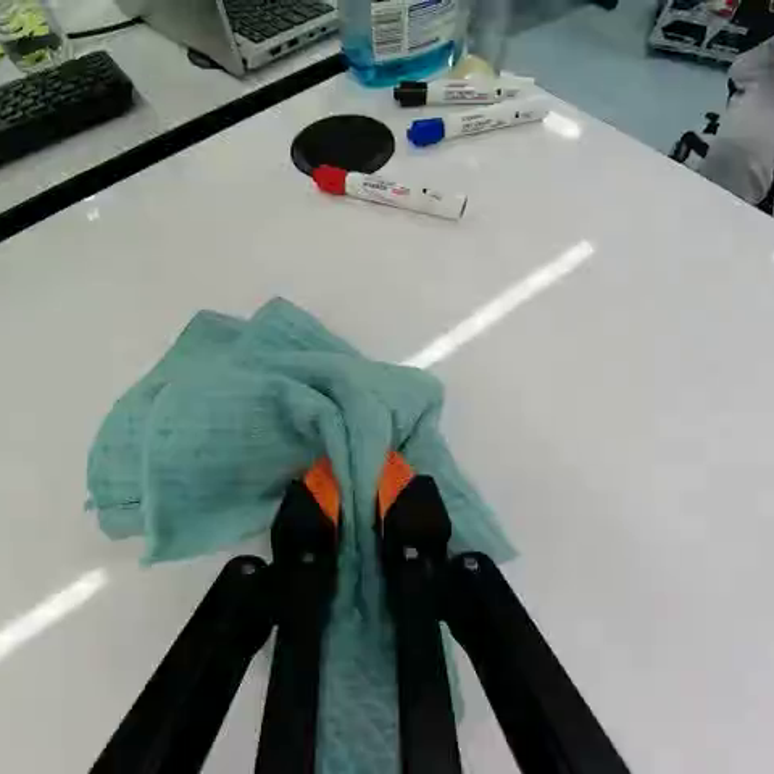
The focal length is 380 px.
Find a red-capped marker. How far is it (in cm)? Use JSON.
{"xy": [336, 181], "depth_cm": 29.8}
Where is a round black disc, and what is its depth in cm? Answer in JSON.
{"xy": [357, 144], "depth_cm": 33.0}
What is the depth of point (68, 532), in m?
0.208
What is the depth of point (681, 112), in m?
1.536
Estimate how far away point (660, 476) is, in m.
0.200
